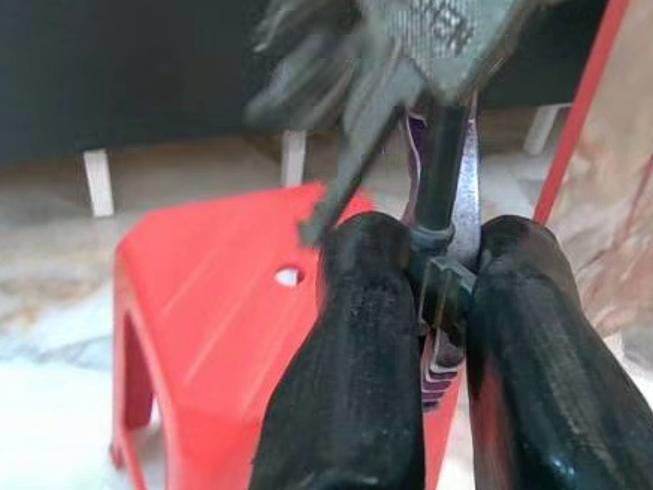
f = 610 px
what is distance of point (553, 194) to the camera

~598mm

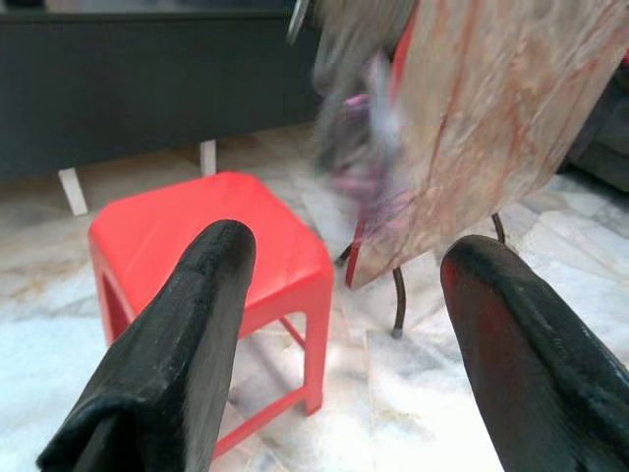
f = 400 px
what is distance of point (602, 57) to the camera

~932mm

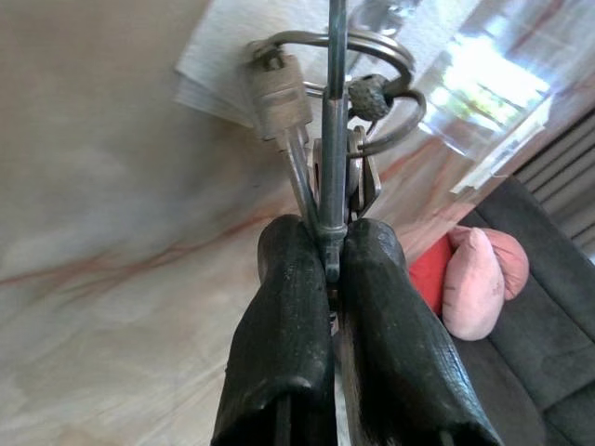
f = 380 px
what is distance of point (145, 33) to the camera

~69mm

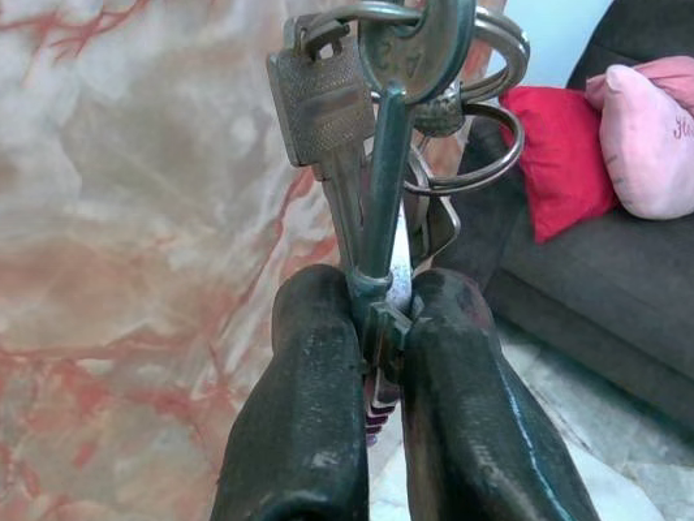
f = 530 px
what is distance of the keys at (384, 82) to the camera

~84mm

